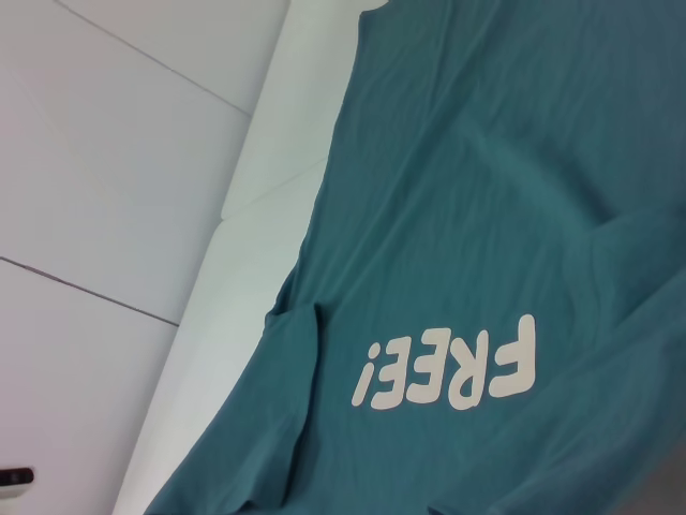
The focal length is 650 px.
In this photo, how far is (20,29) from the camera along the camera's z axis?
972mm

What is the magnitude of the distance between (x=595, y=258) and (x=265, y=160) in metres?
0.688

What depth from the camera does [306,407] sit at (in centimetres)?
56.0

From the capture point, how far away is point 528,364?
1.234ft

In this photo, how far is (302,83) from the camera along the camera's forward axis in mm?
975

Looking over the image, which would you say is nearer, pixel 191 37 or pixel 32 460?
pixel 32 460

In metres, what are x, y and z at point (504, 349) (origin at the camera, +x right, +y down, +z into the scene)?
(0.094, 0.054, 0.397)

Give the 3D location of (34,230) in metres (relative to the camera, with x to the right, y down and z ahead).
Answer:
(-0.453, -0.044, 0.947)

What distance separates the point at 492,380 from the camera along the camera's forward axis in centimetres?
39.5

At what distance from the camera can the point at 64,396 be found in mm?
937

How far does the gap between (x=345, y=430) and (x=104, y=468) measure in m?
0.589

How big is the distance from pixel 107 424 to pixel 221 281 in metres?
0.272

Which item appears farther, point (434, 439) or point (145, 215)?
point (145, 215)

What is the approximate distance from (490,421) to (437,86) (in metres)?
0.343

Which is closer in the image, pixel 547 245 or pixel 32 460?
pixel 547 245

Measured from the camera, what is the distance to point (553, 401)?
0.341 meters

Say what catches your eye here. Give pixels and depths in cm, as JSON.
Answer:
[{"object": "shirt", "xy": [481, 215], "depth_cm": 47.1}]

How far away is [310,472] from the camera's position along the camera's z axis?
0.526 metres
